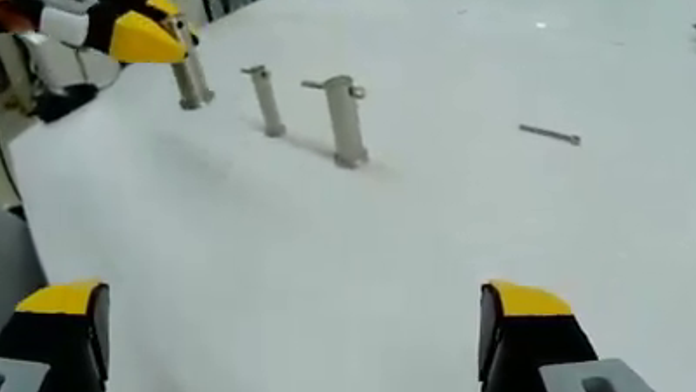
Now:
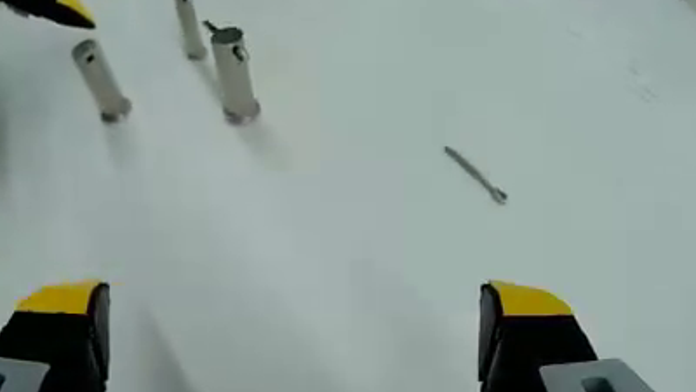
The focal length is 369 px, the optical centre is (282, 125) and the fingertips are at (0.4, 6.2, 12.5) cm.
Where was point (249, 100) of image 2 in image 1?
[358, 144]
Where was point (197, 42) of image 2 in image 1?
[273, 118]
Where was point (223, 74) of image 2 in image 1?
[336, 119]
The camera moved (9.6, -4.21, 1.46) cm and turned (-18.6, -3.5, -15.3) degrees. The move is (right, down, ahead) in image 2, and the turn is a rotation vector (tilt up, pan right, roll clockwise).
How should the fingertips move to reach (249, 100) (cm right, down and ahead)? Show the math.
In image 1: (358, 144)
Lens distortion: small
Without the rotation = (358, 144) rotated by (18.6, 3.5, 15.3) degrees = (393, 46)
Disparity in x = 393 - 249 = 144 px
Pixels from centre = 393 - 282 = 111 px
Depth = (focal length * move right - pixels from centre * move ahead) / disparity = (369 * 9.6 - 111 * 1.46) / 144 = (3542.4 - 162.06) / 144 = 3380.34 / 144 = 23.5 cm
Right of the camera = (x - centre x) * depth / focal length = (249 - 282) * 23.5 / 369 = -2.1 cm
Down from the camera = (y - centre y) * depth / focal length = (100 - 125) * 23.5 / 369 = -1.6 cm
Offset = (right, down, depth) - fingertips = (-2.1, -1.6, 23.5) - (0.4, 6.2, 12.5) = (-2.5, -7.8, 11.0) cm
Would the fingertips close on that exact spot? no
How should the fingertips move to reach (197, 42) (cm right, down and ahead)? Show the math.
In image 1: (273, 118)
Lens distortion: small
Without the rotation = (273, 118) rotated by (18.6, 3.5, 15.3) degrees = (315, -5)
Disparity in x = 315 - 197 = 118 px
Pixels from centre = 315 - 282 = 33 px
Depth = (focal length * move right - pixels from centre * move ahead) / disparity = (369 * 9.6 - 33 * 1.46) / 118 = (3542.4 - 48.18) / 118 = 3494.22 / 118 = 29.6 cm
Right of the camera ≈ -7.1 cm
Down from the camera ≈ -6.8 cm
Offset = (right, down, depth) - fingertips = (-7.1, -6.8, 29.6) - (0.4, 6.2, 12.5) = (-7.5, -13.0, 17.1) cm
Would the fingertips close on that exact spot? no
